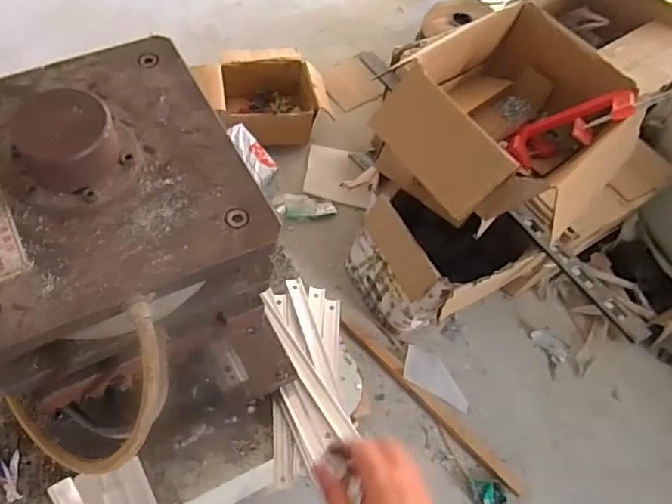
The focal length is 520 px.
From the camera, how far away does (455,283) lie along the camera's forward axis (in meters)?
1.351

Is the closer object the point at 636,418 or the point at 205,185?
the point at 205,185

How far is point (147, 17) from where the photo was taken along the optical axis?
221.8 cm

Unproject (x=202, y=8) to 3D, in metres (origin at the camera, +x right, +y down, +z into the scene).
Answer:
(-0.591, -1.044, 2.296)

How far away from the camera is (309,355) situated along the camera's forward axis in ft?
1.952

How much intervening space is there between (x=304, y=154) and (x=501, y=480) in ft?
4.023

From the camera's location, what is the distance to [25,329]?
0.287 meters

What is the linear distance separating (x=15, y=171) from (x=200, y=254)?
5.55 inches

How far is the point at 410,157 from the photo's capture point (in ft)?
4.127

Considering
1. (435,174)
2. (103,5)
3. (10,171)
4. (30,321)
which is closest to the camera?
(30,321)

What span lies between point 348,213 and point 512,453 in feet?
2.912

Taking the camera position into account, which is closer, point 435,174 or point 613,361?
point 435,174

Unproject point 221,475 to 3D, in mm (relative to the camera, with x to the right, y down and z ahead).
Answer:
(-121, 235, 517)

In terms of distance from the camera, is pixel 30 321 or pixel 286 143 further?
pixel 286 143

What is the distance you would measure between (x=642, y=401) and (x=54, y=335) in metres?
1.793

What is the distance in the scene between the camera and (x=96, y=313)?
1.007 ft

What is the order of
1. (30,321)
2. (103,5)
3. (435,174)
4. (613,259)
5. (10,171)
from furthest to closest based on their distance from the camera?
(103,5), (613,259), (435,174), (10,171), (30,321)

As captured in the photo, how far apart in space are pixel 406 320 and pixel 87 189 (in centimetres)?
129.5

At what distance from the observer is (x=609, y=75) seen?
4.189ft

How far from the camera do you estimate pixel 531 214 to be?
1.486 metres

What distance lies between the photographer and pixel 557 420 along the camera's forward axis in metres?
1.633

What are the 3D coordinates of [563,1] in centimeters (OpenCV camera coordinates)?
(79.4, -89.6, 216.9)

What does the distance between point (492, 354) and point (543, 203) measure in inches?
19.09
